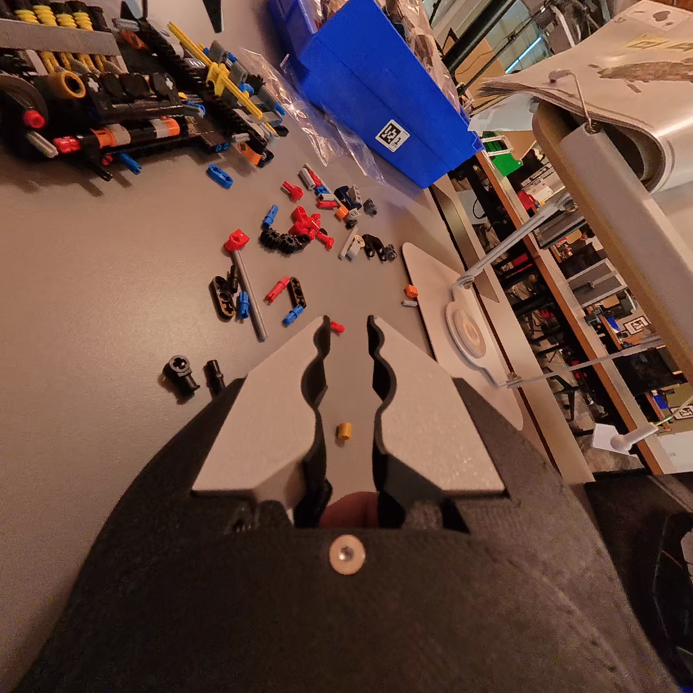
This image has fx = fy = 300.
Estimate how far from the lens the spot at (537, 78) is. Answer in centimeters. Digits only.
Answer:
29.1
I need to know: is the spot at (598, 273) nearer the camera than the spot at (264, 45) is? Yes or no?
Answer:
No
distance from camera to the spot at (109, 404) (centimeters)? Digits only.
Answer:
10.8
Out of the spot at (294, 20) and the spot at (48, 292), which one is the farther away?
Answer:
spot at (294, 20)
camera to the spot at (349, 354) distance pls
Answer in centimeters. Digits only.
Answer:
20.7
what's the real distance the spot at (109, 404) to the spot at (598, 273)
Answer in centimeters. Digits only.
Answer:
266.1
